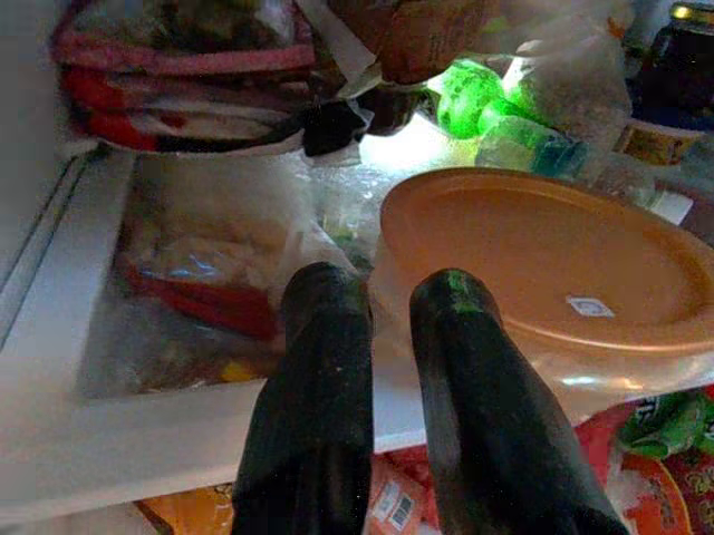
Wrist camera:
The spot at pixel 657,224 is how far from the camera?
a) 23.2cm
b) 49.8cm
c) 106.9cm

a

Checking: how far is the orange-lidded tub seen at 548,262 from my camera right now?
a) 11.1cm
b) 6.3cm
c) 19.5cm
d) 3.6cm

c

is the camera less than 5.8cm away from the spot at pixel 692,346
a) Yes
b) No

b

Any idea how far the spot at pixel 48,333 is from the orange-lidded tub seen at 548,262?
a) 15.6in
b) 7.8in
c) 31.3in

b

